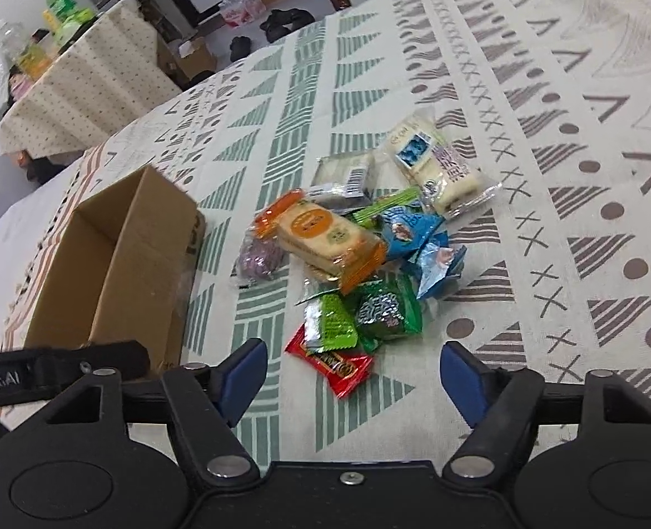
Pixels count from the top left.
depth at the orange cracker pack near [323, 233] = 0.284 meters
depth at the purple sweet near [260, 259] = 0.346 meters
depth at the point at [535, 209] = 0.261 meters
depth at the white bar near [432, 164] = 0.295 meters
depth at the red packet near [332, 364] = 0.266 meters
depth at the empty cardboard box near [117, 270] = 0.308 meters
